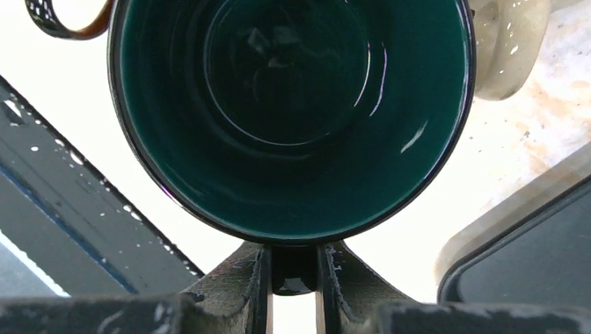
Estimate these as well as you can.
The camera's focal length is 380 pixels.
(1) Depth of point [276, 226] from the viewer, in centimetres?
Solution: Approx. 10cm.
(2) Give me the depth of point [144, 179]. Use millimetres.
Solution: Approx. 305mm.
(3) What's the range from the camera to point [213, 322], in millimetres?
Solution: Approx. 32mm.
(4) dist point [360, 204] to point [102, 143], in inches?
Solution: Approx. 10in.
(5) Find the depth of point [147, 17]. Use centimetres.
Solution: Approx. 10cm.
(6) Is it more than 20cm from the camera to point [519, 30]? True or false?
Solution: False.
